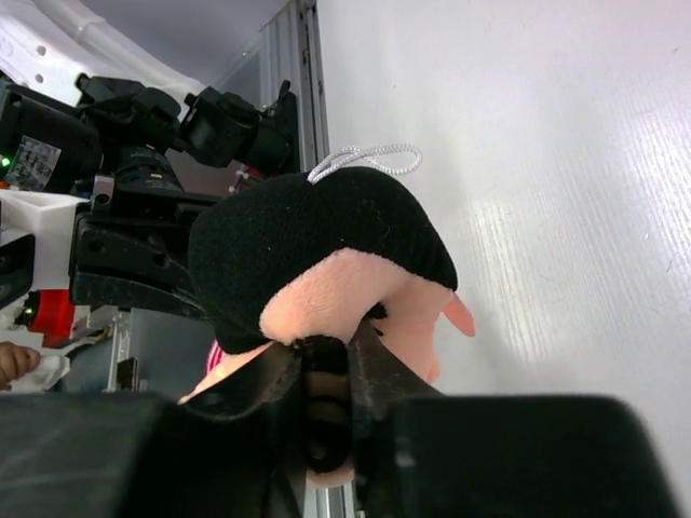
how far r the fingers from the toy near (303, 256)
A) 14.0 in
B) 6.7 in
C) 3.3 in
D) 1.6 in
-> D)
